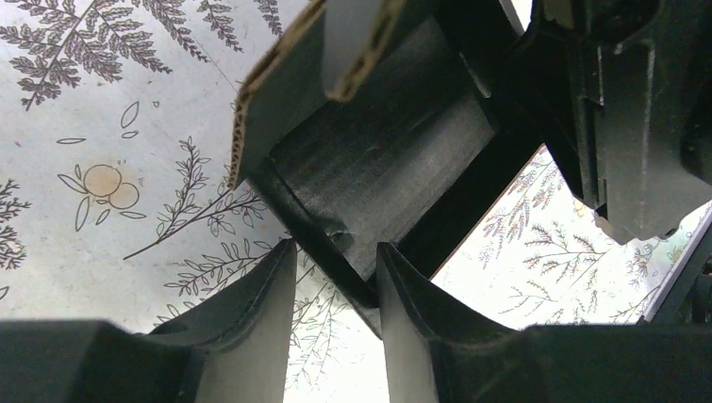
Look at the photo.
The distance between the lens and the spot at <409, 268> is 113 millimeters.
Relative to the camera, the spot at <528, 237> sits at a depth of 225 millimeters.
From the look of it, the spot at <607, 126> is 87 millimeters from the camera.
